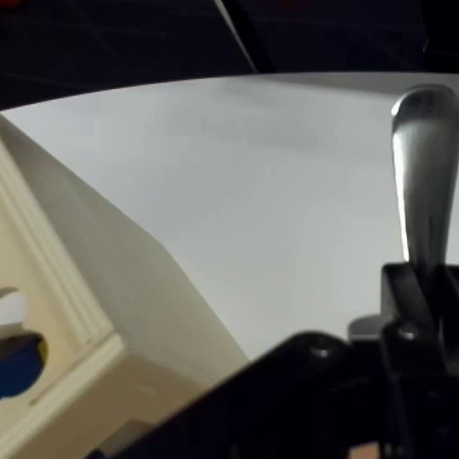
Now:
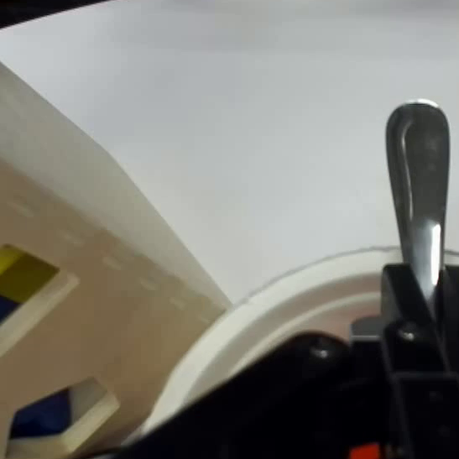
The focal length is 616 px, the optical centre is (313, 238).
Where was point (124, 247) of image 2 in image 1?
hidden
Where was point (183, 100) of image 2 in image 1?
[235, 197]
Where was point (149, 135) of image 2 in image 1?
[202, 230]
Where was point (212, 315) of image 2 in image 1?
hidden
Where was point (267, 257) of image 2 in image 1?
hidden
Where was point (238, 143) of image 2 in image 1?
[291, 248]
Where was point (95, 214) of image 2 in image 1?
[199, 375]
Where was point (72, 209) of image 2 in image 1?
[186, 382]
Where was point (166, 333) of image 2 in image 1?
hidden
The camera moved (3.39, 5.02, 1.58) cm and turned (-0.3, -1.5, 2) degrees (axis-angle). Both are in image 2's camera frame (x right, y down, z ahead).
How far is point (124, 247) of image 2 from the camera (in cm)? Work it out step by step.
Match in image 1: hidden, so can't triangulate
Depth by eye ≈ 18.5 cm
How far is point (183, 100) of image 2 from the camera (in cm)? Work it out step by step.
Match in image 1: (235, 197)
Lens distortion: small
Corrected for the turn = (235, 197) rotated by (0.3, 1.5, -2) degrees = (250, 196)
Disparity in y = 196 − 100 = 96 px
Pixels from centre = 196 − 238 = -42 px
Depth = (focal length × move down − pixels from centre × move ahead) ÷ disparity = (616 × 5.02 − (-42) × 1.58) ÷ 96 = (3092.32 − (-66.36)) ÷ 96 = 3158.68 ÷ 96 = 32.9 cm
